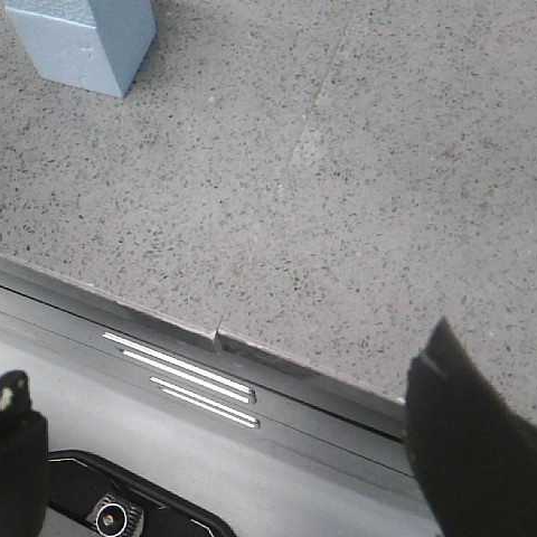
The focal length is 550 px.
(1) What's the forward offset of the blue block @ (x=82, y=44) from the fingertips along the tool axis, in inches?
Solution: 9.5
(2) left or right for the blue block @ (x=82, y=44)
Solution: left
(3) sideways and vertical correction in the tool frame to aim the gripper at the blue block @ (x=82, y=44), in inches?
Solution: left by 3.1, then up by 2.9
